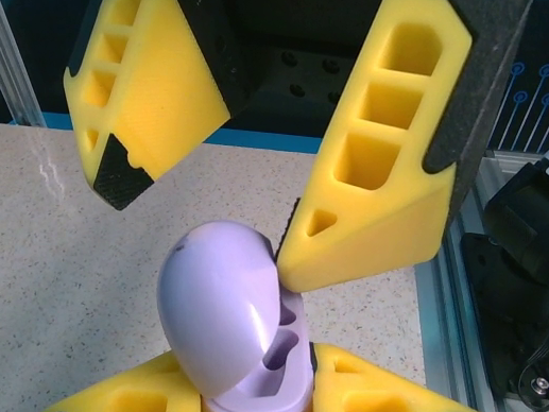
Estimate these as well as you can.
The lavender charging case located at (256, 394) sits 6.8 centimetres from the camera.
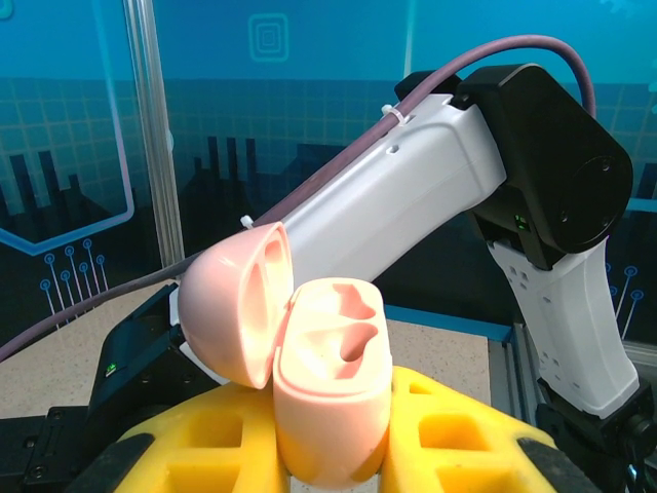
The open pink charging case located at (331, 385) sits 6.0 centimetres from the camera.
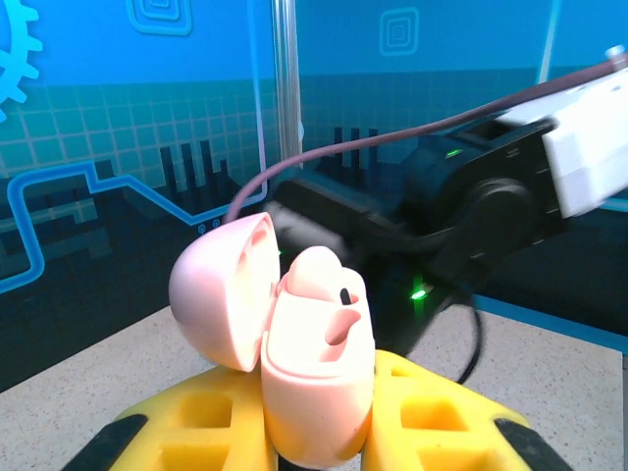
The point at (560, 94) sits 20.5 centimetres from the camera.
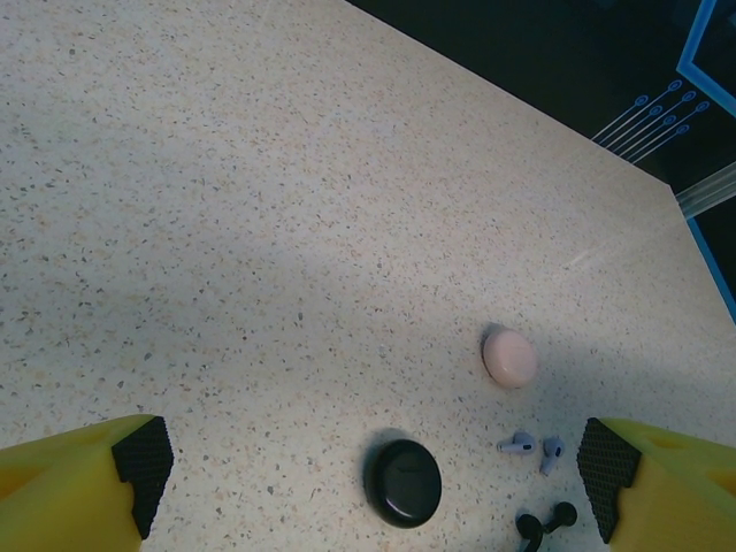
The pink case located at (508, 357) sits 35.4 centimetres from the camera.
